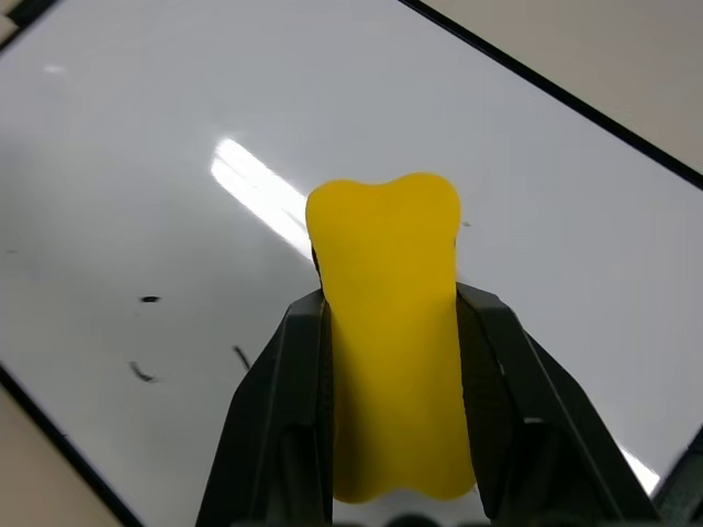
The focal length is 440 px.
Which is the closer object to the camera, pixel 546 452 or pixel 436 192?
pixel 546 452

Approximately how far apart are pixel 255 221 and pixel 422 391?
87 mm

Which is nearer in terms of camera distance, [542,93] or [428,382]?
[428,382]

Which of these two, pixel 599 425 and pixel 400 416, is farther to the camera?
pixel 400 416

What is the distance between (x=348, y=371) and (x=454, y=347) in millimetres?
21

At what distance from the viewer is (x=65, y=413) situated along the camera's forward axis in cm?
13.3

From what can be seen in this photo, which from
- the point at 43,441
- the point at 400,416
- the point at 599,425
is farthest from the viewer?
the point at 43,441

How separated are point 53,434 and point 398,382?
116 millimetres

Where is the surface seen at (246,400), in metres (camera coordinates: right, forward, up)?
(-0.015, 0.066, -0.021)

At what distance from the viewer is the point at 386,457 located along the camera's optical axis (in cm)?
8.4

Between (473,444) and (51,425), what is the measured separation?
0.423 ft

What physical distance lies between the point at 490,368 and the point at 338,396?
0.103 ft

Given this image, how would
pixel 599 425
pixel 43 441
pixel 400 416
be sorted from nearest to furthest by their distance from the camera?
pixel 599 425
pixel 400 416
pixel 43 441

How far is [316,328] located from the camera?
7.6 centimetres

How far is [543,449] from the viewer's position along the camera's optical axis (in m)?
0.062

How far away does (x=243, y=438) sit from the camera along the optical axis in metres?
0.061

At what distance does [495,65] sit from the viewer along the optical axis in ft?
0.517

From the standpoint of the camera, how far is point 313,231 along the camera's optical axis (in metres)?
0.094

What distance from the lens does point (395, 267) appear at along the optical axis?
8.9cm

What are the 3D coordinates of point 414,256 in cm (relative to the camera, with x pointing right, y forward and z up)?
(1.4, 9.0, 0.2)

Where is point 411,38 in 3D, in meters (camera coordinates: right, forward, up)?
(0.024, 0.161, 0.084)

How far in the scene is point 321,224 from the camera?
0.094 meters

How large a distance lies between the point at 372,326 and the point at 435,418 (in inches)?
0.84
